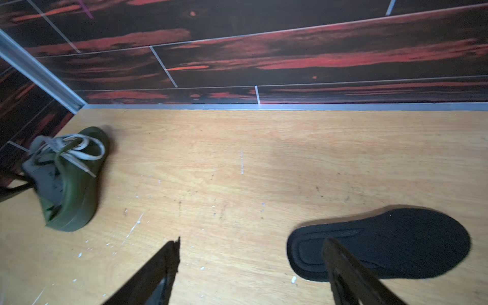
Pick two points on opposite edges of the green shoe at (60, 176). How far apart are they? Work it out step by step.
Physical span ≈ 20.3 cm
Opposite edges: (51, 227), (69, 134)
Apparent span = √((69 − 51)² + (227 − 134)²) = 95 px
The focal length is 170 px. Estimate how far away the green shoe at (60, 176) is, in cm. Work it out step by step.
Depth = focal length × physical span / apparent span = 170 × 20.3 / 95 = 36.3 cm
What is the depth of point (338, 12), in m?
0.273
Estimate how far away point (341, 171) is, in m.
0.305
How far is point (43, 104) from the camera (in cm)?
55.8
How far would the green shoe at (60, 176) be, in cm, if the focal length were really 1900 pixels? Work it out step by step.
Depth = focal length × physical span / apparent span = 1900 × 20.3 / 95 = 406.0 cm
